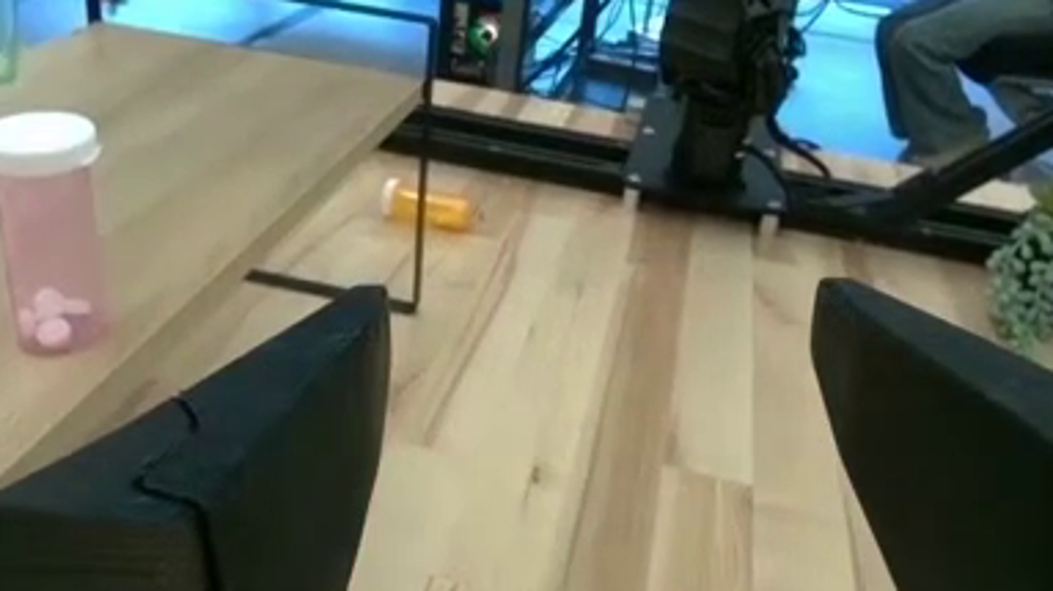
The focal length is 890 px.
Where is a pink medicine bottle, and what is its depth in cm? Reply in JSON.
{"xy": [37, 144], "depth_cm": 22.3}
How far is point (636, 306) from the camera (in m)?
0.57
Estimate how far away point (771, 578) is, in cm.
38.1
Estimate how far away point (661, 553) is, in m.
0.39
